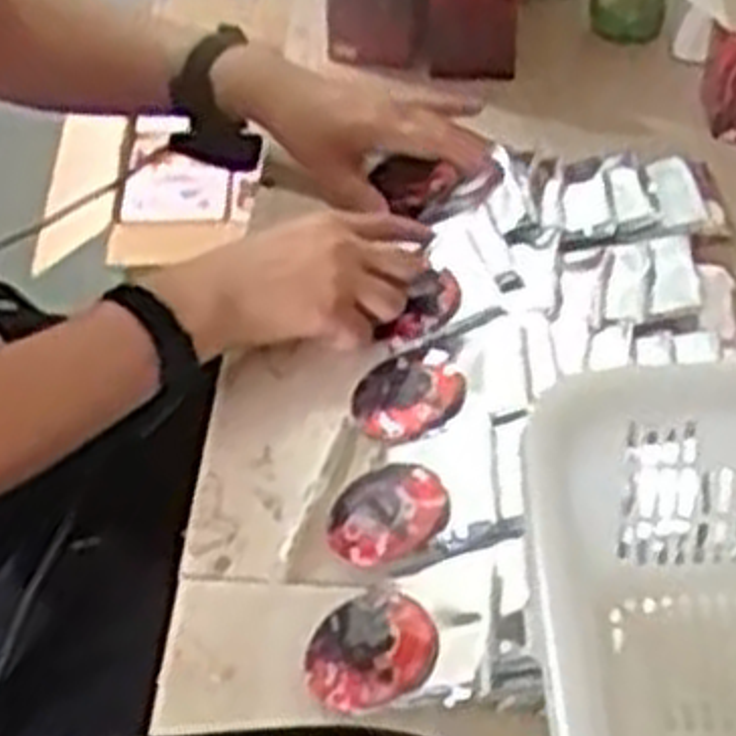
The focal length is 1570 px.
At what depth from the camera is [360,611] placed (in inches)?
35.19

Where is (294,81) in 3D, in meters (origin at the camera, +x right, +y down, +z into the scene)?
(-0.055, -0.216, 1.186)

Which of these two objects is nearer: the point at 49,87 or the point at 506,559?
the point at 506,559

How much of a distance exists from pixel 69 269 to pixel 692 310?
0.973 metres

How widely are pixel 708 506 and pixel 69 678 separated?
1.778ft

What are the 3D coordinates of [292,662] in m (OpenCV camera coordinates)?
(-0.042, 0.164, 0.874)

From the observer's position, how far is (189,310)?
1.044 metres

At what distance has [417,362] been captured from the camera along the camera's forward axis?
3.419 feet

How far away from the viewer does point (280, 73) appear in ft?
3.908

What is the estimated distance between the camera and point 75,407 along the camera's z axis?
974 mm

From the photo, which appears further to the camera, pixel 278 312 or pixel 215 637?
pixel 278 312

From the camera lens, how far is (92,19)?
1191 mm

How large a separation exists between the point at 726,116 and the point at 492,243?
26.4cm

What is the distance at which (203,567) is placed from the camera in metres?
0.940

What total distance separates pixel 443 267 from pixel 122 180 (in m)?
0.824

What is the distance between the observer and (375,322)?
1.050 metres

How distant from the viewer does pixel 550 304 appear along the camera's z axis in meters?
1.070

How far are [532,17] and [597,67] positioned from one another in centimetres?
10.0

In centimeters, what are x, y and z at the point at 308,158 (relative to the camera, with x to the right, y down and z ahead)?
(-4.4, -15.5, 116.3)

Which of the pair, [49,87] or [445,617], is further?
[49,87]

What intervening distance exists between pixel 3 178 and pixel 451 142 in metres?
0.880

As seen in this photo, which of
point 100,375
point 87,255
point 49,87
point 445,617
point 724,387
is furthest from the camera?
point 87,255

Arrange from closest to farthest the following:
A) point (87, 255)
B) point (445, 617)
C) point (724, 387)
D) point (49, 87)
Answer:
point (724, 387) → point (445, 617) → point (49, 87) → point (87, 255)
